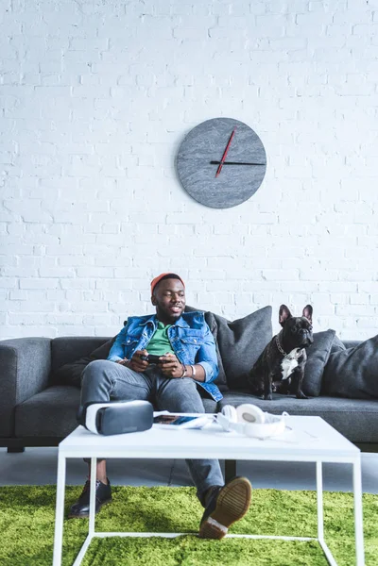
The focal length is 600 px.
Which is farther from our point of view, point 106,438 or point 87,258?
point 87,258

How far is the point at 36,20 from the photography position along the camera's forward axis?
384 centimetres

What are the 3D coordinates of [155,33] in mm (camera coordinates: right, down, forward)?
(-213, -1590, 3812)

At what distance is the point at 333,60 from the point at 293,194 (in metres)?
0.89

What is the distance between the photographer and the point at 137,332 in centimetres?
292

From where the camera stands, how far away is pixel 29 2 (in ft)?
12.6

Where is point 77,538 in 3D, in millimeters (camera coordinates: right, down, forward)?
(-371, 848, 1987)

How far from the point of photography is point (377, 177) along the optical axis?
3.77m

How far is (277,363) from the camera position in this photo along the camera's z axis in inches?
114

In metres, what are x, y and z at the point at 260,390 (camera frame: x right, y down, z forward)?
(0.35, 0.52, 2.93)

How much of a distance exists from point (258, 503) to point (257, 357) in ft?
3.09

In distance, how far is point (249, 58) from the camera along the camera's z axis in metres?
3.80

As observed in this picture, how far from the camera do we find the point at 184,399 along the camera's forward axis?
7.64ft

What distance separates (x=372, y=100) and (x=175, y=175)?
134 cm

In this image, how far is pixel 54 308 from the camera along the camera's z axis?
12.2 feet

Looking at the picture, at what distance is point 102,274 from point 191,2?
183cm

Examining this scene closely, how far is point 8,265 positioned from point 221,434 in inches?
97.7

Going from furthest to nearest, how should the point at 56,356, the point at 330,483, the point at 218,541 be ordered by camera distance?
the point at 56,356 > the point at 330,483 > the point at 218,541

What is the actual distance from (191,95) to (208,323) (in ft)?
4.98

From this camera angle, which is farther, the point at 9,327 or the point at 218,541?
the point at 9,327

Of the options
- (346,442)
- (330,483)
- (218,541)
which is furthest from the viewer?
(330,483)

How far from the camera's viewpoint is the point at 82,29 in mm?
3832

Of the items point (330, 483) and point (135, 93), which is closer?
point (330, 483)
